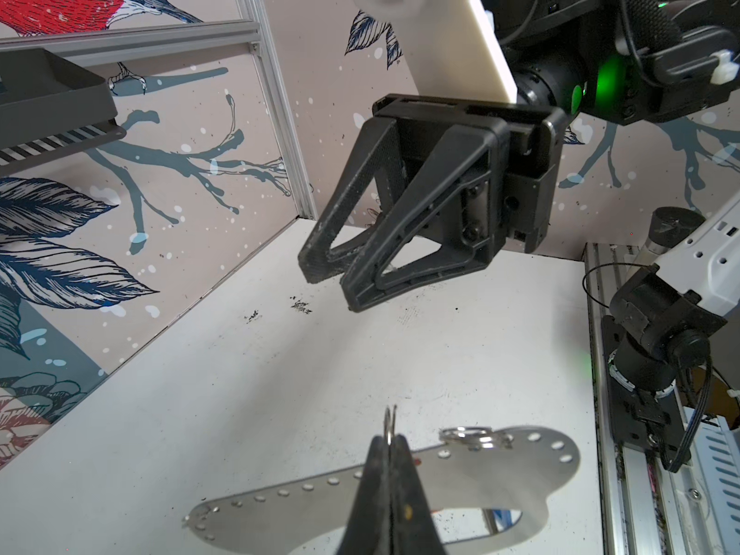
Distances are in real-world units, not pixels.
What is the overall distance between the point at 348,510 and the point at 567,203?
0.678 metres

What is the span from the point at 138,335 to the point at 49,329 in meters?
0.125

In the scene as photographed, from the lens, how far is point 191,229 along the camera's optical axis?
2.214ft

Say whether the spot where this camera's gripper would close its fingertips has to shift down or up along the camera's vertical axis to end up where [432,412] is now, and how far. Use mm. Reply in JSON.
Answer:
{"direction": "down", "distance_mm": 119}

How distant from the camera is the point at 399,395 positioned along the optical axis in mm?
442

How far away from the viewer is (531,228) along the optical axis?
0.147 meters

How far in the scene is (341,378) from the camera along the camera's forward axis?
1.571 feet

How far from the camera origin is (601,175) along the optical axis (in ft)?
1.814

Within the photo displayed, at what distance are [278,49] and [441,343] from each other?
689mm

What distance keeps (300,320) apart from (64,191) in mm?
399

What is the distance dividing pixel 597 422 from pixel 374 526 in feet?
1.438

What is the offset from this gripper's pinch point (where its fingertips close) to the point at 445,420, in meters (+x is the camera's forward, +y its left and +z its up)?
(0.311, -0.095, -0.124)

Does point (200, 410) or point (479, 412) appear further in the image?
point (200, 410)

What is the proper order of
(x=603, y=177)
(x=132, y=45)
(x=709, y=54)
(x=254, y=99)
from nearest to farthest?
(x=709, y=54), (x=132, y=45), (x=603, y=177), (x=254, y=99)

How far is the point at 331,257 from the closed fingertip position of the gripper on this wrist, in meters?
0.083

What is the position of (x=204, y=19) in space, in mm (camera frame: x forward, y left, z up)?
(611, 317, 466)

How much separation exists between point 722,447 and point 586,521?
0.609 ft

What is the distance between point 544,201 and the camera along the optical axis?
0.459ft

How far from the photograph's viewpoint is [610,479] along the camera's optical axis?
1.077 ft

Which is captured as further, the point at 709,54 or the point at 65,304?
the point at 65,304

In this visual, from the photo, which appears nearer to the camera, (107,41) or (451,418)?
(451,418)

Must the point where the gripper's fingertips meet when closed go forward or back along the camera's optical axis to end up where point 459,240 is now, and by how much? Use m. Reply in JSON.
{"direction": "forward", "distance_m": 0.053}

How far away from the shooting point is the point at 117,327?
1.921ft

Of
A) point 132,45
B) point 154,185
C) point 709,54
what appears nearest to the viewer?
point 709,54

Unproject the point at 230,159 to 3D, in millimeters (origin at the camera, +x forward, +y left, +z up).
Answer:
(720, 313, 250)

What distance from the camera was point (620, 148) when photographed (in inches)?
20.25

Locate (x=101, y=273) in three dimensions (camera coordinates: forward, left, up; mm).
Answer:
(554, 452, 7)
